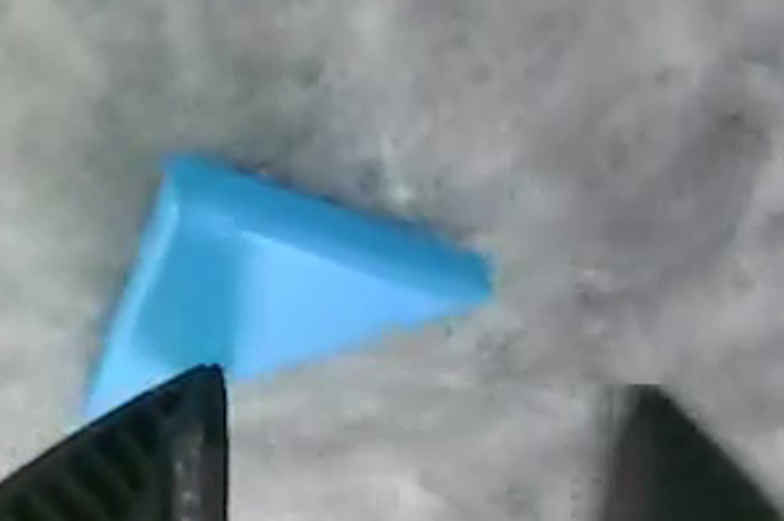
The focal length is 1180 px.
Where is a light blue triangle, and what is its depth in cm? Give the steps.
Position in the image: (261, 290)
Edges: (247, 176), (293, 360)
Span in the image = √((293 − 247)² + (360 − 176)²) = 190 px
Actual span ≈ 2.2 cm
Distance = focal length × actual span / span in the image = 1180 × 2.2 / 190 = 13.7 cm
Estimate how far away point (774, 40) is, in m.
0.118
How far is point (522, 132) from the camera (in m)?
0.123
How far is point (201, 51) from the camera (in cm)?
12.0
